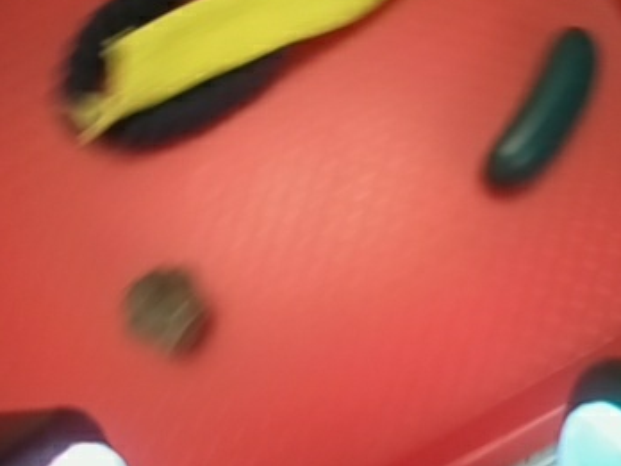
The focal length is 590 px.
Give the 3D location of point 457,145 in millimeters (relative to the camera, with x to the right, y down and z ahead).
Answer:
(60, -36, 240)

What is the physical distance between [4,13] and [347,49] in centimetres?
15.7

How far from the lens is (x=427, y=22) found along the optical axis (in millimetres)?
249

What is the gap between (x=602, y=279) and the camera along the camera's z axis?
0.226 metres

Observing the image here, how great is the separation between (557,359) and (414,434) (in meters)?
0.063

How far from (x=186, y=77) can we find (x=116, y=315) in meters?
0.100

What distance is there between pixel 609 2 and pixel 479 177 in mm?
99

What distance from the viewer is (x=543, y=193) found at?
234 millimetres

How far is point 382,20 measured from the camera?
0.823 feet

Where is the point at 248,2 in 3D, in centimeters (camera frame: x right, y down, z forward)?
(-2.5, -9.2, 23.7)

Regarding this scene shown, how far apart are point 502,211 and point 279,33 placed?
0.116 metres

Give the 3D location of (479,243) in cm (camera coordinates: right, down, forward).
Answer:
(6.7, 0.4, 23.3)

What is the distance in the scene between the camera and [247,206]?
244mm

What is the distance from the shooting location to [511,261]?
230 millimetres

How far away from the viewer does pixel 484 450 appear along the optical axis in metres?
0.205

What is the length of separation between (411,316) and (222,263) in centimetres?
7.9

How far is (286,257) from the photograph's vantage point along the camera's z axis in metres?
0.239

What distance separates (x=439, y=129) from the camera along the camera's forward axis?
242 millimetres
